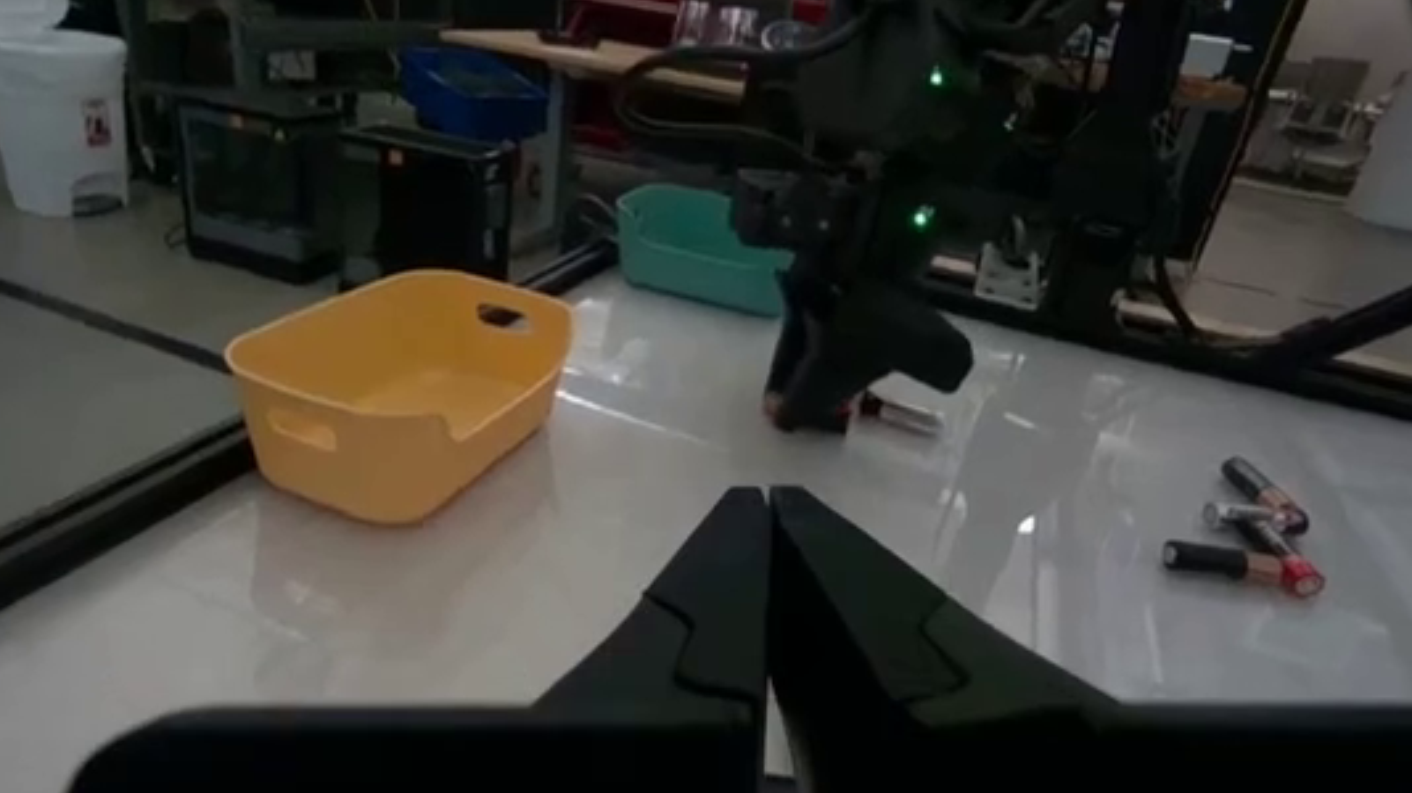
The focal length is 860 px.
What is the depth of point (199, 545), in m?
0.323
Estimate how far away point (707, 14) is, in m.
3.040
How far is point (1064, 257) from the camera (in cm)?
67.2
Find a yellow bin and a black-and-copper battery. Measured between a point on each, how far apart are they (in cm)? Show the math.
Yellow bin: pixel (392, 387), depth: about 44.6 cm
Black-and-copper battery: pixel (1254, 487), depth: about 46.8 cm
Offset across the image: about 47.0 cm
Depth offset = 46.8 - 44.6 = 2.2 cm
Distance = sqrt(offset across the image^2 + depth offset^2) = sqrt(47.0^2 + 2.2^2) = 47.1 cm
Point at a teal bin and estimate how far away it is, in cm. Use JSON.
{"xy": [686, 260], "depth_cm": 62.7}
